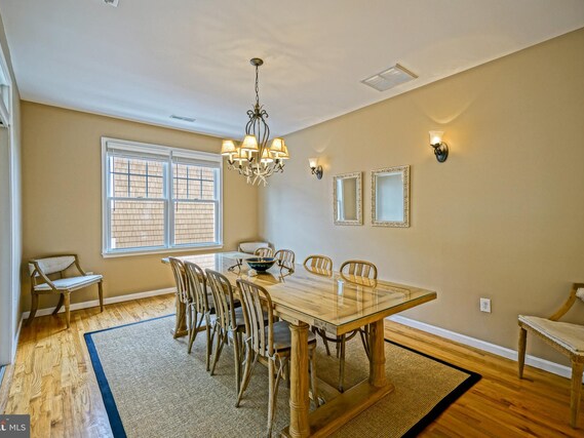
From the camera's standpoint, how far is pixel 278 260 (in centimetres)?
347

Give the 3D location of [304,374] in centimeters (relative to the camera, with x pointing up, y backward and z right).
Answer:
(-95, -181, 7)

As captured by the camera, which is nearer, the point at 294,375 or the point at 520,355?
the point at 294,375

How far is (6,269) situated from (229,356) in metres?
2.12

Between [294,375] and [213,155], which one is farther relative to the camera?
[213,155]

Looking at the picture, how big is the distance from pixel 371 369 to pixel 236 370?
1.02 metres

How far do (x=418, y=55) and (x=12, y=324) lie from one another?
4456 mm

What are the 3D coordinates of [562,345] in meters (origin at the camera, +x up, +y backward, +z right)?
(-0.86, -2.07, 1.85)

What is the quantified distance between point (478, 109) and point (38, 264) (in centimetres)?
524

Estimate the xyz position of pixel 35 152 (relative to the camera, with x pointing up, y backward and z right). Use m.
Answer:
(0.87, -3.85, -3.36)

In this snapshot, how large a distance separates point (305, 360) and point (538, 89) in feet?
9.73

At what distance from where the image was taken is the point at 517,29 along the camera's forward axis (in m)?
2.40

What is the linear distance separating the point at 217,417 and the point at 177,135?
14.3ft

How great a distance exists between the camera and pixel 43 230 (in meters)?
3.92

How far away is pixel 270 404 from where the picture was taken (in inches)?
74.6

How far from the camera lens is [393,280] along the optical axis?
372cm

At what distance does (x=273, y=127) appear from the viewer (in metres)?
5.08

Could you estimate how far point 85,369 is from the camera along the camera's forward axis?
2590 mm

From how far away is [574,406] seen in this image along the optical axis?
76.6 inches

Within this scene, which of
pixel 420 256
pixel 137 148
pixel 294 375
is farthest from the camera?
pixel 137 148

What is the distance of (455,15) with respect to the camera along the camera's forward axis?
88.0 inches

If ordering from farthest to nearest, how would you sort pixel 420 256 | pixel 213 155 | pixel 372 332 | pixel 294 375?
pixel 213 155
pixel 420 256
pixel 372 332
pixel 294 375

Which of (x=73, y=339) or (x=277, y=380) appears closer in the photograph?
(x=277, y=380)
